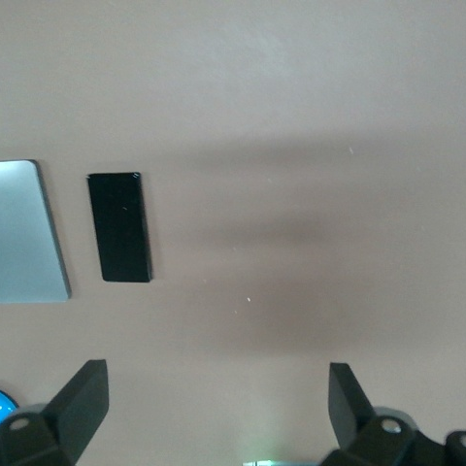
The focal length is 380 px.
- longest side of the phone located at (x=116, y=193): 6.2 in
